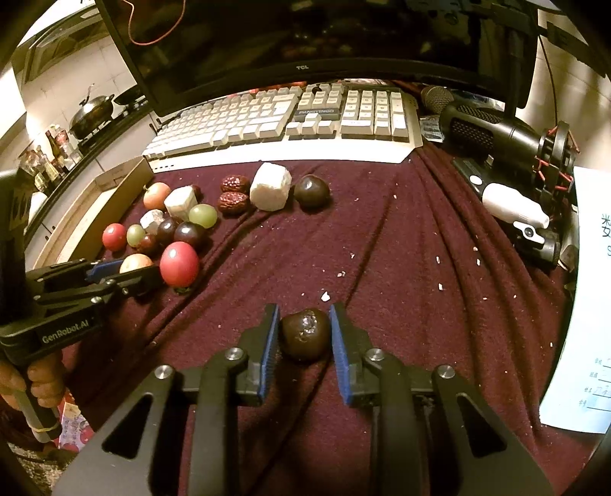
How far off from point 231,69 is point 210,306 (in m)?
0.360

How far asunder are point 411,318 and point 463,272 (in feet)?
0.151

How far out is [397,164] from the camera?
0.629 feet

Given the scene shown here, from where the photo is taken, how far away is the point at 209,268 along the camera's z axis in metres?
0.158

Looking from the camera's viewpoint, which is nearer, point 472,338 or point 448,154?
point 472,338

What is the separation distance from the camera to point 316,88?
0.253 meters

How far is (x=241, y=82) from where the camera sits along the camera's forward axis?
300mm

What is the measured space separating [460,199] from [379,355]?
0.453 ft

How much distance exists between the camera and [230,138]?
25.5cm

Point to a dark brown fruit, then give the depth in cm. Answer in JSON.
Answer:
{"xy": [306, 335], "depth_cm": 10.4}

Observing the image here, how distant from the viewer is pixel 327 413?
0.092 meters

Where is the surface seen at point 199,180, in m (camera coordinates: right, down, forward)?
(-0.117, -0.081, 0.241)

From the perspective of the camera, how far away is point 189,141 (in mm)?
274

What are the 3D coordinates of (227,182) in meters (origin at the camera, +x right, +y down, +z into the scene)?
(-0.066, -0.061, 0.194)

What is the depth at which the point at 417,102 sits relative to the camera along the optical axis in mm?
260

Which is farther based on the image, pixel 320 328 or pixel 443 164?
pixel 443 164

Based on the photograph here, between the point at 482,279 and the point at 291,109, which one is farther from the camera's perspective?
the point at 291,109

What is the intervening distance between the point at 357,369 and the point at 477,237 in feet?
0.403
